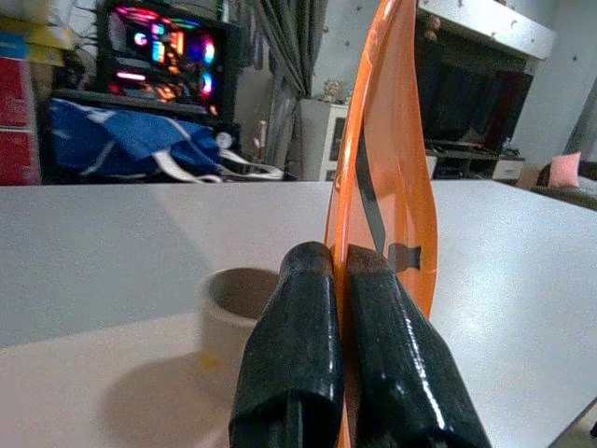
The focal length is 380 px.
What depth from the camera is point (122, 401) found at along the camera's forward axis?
27.3 cm

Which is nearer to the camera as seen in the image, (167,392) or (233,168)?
(167,392)

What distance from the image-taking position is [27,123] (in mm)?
627

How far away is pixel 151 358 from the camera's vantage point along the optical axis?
0.315 m

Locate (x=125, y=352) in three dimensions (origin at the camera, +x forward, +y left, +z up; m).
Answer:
(0.318, 0.149, -0.108)

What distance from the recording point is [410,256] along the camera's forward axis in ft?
0.702

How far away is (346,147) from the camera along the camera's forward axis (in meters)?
0.091

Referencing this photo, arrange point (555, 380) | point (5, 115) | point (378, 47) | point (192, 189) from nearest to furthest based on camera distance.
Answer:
point (378, 47) → point (555, 380) → point (5, 115) → point (192, 189)

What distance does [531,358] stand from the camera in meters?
0.403

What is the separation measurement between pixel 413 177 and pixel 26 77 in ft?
2.280

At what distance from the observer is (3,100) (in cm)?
59.8

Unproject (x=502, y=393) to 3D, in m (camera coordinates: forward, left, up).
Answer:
(0.346, -0.184, -0.155)

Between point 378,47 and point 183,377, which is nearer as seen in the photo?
point 378,47

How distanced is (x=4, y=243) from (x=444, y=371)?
0.551 metres

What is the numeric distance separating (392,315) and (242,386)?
0.028m

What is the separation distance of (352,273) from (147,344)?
30.5 centimetres

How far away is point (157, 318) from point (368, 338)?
0.347m

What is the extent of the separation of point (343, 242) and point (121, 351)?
30.0 centimetres

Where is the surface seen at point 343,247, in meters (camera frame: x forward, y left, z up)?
(0.087, -0.010, -0.005)

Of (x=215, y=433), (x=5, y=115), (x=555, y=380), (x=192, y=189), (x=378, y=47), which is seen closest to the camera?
(x=378, y=47)

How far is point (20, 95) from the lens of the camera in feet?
2.001

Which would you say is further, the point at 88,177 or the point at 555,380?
the point at 88,177

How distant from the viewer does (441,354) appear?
0.063m
